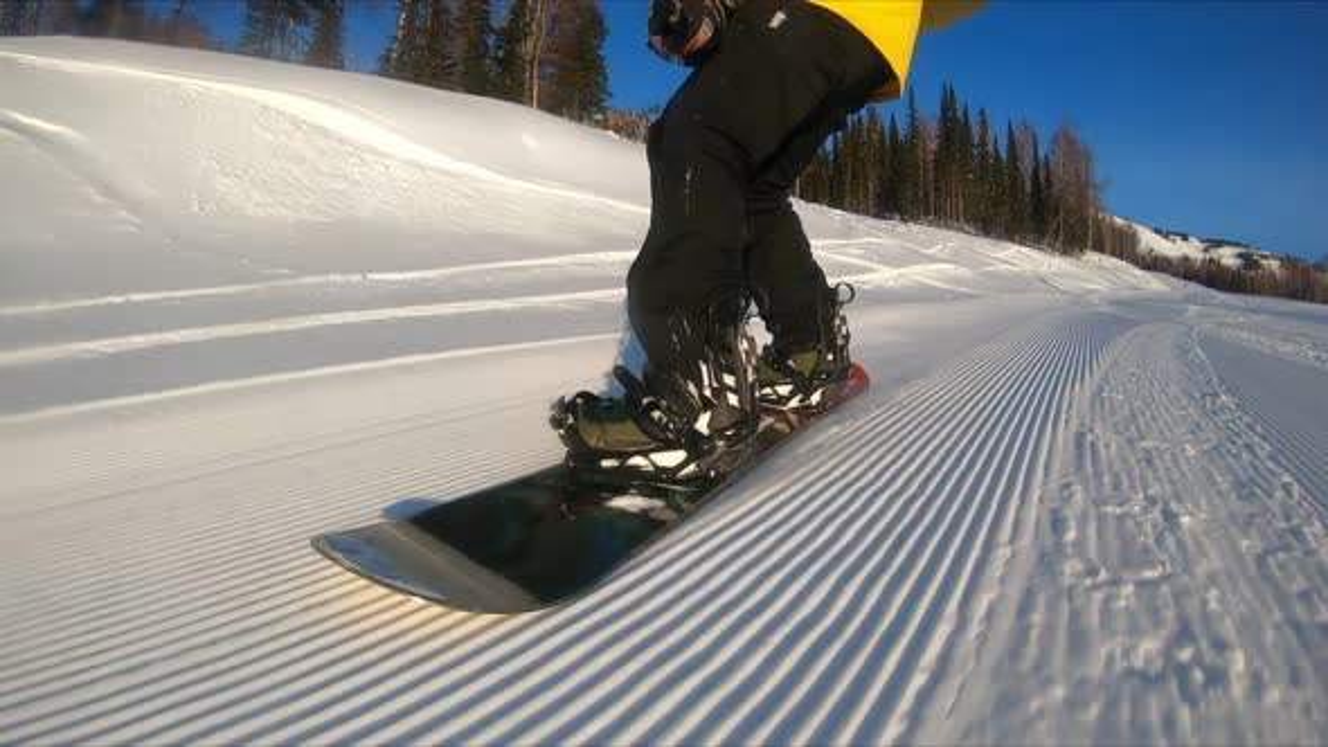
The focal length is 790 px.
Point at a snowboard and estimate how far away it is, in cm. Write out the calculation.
Pixel: (543, 527)
Opposite edges: (345, 568), (867, 383)
Apparent span = √((867 - 345)² + (568 - 383)²) = 554 px
Actual span ≈ 83.9 cm
Distance from the camera = focal length × actual span / apparent span = 790 × 83.9 / 554 = 119.6 cm
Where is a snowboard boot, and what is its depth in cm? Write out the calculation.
Pixel: (671, 406)
Opposite edges: (575, 469), (755, 352)
Apparent span = √((755 - 575)² + (469 - 352)²) = 215 px
Actual span ≈ 33.4 cm
Distance from the camera = focal length × actual span / apparent span = 790 × 33.4 / 215 = 122.7 cm
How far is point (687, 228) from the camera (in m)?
1.229
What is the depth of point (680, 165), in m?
1.231
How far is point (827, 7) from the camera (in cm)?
123.8
